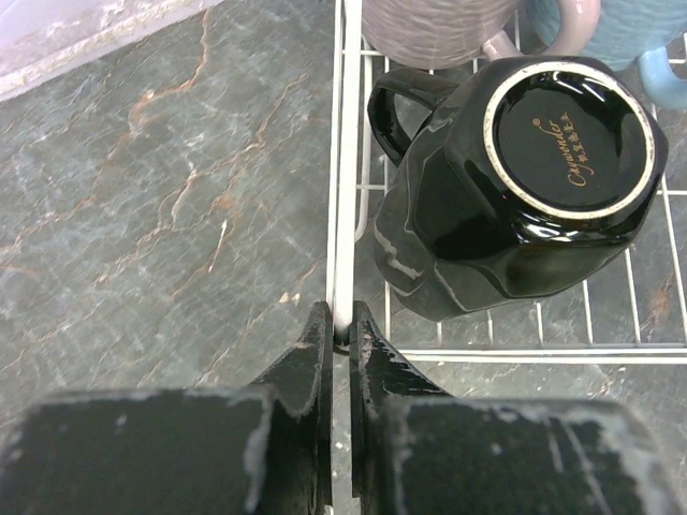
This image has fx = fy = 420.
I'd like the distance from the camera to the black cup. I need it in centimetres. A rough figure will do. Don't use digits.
eleven centimetres
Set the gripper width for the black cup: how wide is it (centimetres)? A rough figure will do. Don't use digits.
nine centimetres
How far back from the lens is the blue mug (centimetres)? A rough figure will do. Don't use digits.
twenty centimetres
